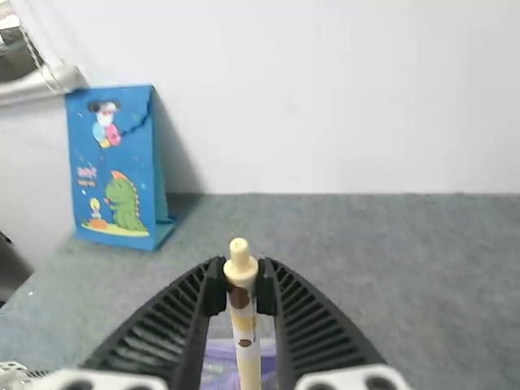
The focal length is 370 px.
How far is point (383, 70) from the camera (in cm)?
44.4
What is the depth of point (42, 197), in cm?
97.7
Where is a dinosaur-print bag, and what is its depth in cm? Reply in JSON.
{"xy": [118, 167], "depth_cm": 62.9}
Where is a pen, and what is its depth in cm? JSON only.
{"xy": [240, 313], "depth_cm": 12.9}
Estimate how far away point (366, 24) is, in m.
0.419
